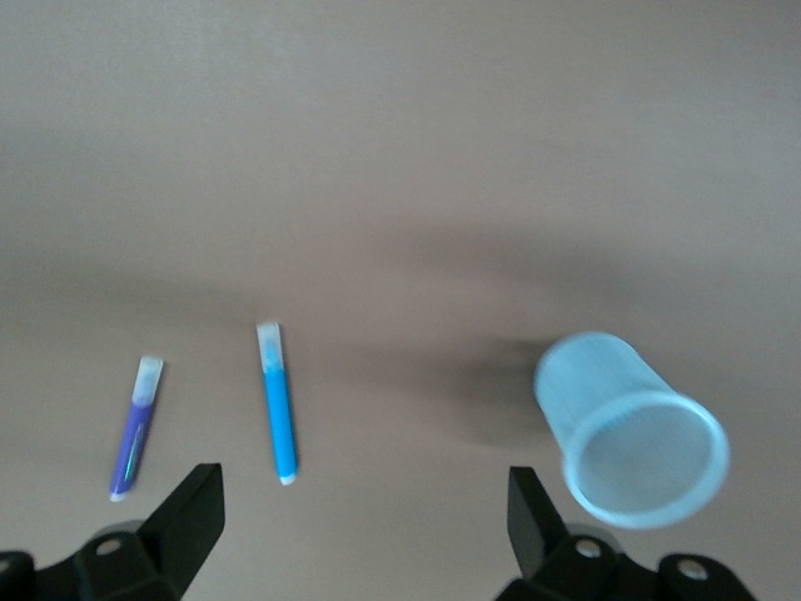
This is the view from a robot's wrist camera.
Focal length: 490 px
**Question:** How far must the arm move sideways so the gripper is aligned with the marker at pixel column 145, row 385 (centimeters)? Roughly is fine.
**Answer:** left 18 centimetres

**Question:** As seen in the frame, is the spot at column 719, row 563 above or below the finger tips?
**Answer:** below

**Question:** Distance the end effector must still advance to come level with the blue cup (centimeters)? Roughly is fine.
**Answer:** 16 centimetres

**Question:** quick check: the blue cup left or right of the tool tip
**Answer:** right

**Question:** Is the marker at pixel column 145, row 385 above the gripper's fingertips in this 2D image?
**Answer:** yes

